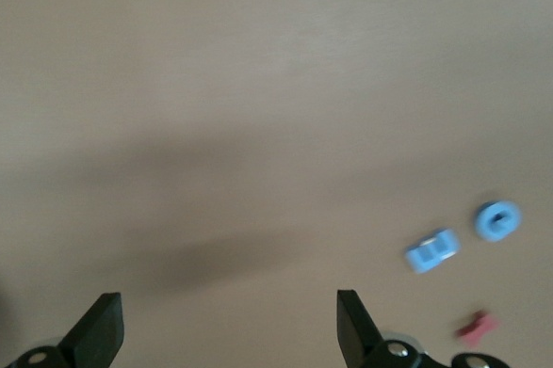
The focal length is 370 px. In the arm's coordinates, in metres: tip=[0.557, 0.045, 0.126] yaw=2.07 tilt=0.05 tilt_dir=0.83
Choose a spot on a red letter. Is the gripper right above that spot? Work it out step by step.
Red letter: pixel (475, 325)
Going straight down, the gripper lands at: (236, 212)
Gap right in the picture ≈ 0.208 m
Gap up in the picture ≈ -0.107 m
Picture right, in the arm's axes = (cos(yaw), sin(yaw)) = (cos(2.07), sin(2.07)) = (-0.479, 0.878)
Picture up, in the arm's axes = (-sin(yaw), cos(yaw)) = (-0.878, -0.479)
Move = gap right * picture right + gap up * picture up = 0.208 * (-0.479, 0.878) + (-0.107) * (-0.878, -0.479) = (-0.006, 0.234) m
Target = tip + move = (0.557, 0.045) + (-0.006, 0.234) = (0.551, 0.279) m
Length of the move = sqrt((-0.006)^2 + 0.234^2) = 0.234 m
Lined up (within 0.02 m)? 0.234 >= 0.02, so no
